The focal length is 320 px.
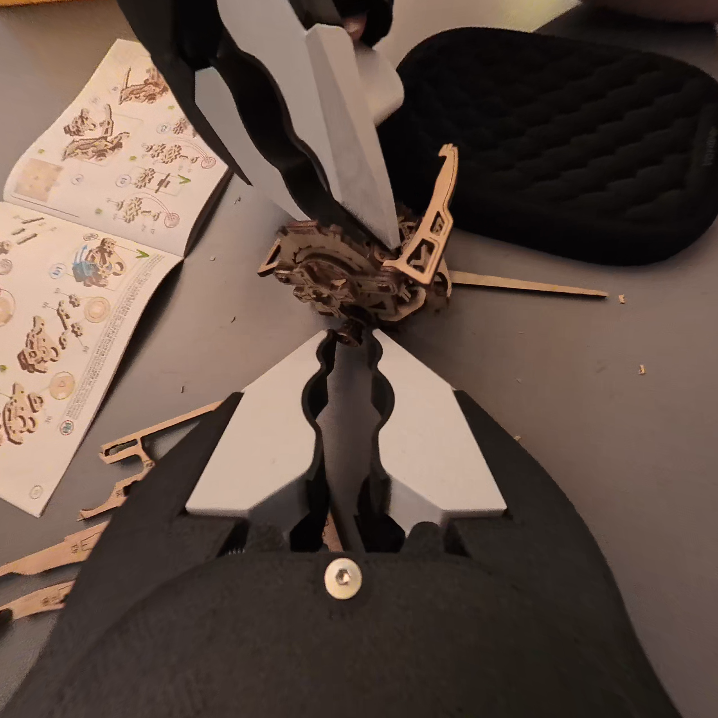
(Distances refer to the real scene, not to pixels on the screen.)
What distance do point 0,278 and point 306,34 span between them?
0.721ft

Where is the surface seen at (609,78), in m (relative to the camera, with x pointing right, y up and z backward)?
(0.134, 0.151, -0.172)

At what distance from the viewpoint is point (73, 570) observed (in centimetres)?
14.5

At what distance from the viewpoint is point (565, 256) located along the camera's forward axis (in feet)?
0.554

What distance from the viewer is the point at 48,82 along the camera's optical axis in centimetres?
23.1

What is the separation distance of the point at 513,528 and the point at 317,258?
0.099 metres

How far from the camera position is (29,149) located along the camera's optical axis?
0.208 meters

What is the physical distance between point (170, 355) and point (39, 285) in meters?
0.090

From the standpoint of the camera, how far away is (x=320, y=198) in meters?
0.126

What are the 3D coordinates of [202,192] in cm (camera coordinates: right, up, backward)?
(-9.6, 10.2, -19.1)

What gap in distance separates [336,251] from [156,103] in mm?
218

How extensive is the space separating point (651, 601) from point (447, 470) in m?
0.134

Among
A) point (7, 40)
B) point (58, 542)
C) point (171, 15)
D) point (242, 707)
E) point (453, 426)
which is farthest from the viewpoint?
point (7, 40)

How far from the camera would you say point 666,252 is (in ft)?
0.514

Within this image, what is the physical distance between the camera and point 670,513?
137mm

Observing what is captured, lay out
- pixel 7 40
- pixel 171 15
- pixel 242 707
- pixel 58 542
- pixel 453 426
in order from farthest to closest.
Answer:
1. pixel 7 40
2. pixel 58 542
3. pixel 171 15
4. pixel 453 426
5. pixel 242 707

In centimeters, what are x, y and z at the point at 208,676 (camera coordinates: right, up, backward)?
(-2.0, -4.1, -4.0)

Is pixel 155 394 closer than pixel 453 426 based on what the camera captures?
No

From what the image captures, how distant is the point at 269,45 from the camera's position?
0.094m

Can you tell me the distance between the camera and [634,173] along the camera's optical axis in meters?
0.157

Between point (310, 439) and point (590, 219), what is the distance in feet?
0.550

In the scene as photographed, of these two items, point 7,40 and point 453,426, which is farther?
point 7,40
